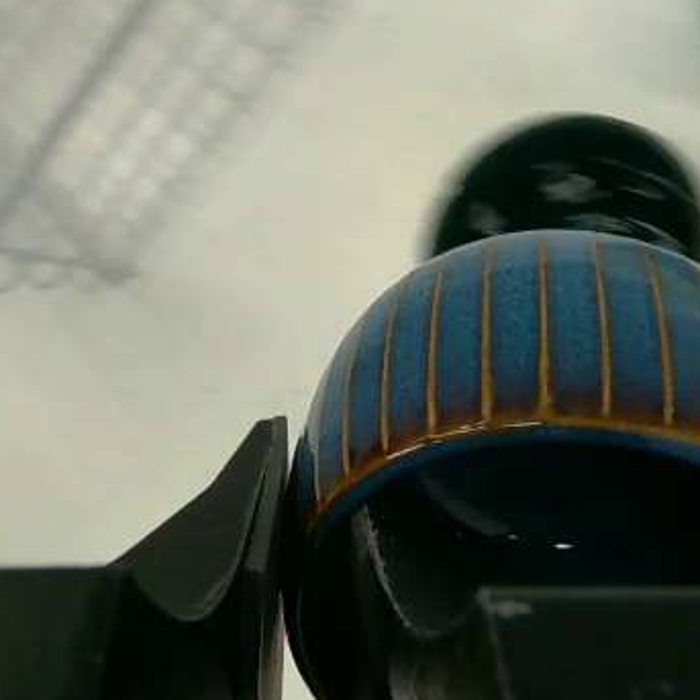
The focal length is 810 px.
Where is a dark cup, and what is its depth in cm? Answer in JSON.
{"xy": [590, 172], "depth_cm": 27.4}
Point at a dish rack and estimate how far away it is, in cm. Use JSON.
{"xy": [27, 129], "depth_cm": 51.2}
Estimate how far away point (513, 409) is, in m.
0.095
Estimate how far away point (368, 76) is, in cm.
39.6
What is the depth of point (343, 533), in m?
0.106
